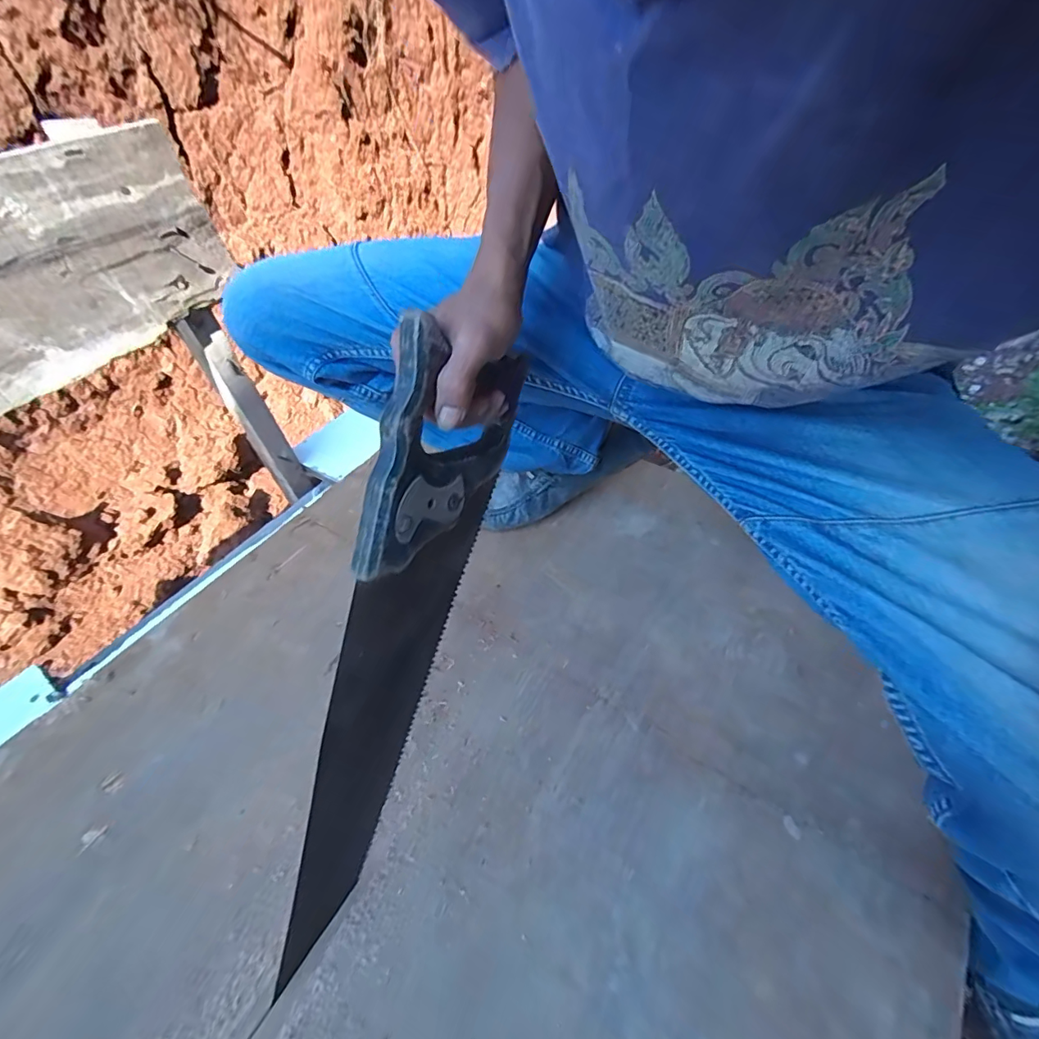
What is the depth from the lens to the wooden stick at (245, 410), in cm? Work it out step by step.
Edge pixels: (188, 313), (307, 494)
Actual span across the view ≈ 31.9 cm
Span in pixels = √((307 - 188)² + (494 - 313)²) = 217 px
Focal length ≈ 480 px
Distance = focal length × actual span / span in pixels = 480 × 31.9 / 217 = 70.6 cm
